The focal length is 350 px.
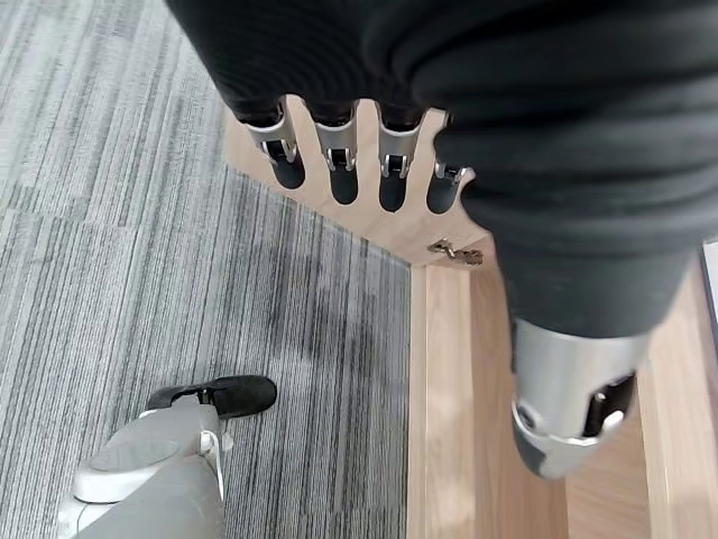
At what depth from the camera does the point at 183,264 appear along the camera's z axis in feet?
1.88

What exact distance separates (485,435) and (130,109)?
0.86m

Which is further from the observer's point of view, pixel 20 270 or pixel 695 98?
pixel 20 270

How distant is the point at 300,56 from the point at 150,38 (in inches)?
30.68

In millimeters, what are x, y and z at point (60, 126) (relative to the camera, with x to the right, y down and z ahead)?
(-480, -256, 542)

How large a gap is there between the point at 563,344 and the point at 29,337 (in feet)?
2.13

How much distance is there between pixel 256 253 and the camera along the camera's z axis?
62.6cm

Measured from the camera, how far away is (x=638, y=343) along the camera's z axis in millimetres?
66

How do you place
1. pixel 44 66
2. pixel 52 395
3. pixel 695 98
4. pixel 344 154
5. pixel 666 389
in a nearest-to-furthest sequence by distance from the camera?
pixel 695 98
pixel 344 154
pixel 666 389
pixel 52 395
pixel 44 66

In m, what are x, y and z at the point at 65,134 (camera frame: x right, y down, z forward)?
(-0.472, -0.244, 0.543)

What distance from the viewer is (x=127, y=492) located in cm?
21.7

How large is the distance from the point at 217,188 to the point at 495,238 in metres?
0.64

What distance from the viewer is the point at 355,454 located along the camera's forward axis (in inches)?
25.03

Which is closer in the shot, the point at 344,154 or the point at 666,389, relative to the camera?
the point at 344,154

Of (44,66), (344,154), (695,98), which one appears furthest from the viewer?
(44,66)

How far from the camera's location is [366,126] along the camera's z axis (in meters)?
0.42

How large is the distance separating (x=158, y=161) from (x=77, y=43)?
0.778 feet

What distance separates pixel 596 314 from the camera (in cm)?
6.3

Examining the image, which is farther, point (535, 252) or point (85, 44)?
point (85, 44)

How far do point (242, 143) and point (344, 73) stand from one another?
0.53m

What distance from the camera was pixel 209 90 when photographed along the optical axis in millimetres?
647

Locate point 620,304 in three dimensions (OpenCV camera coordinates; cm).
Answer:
(4.4, 0.3, 6.1)

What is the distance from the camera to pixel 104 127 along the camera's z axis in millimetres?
568
